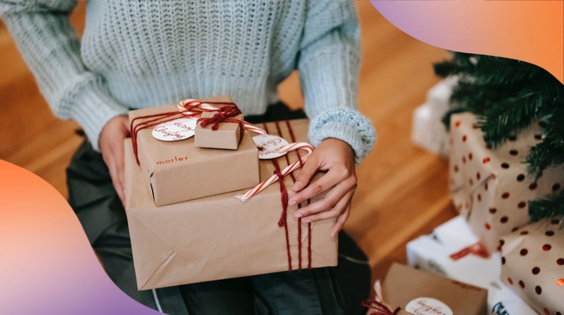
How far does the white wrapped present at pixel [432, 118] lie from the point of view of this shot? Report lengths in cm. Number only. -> 182
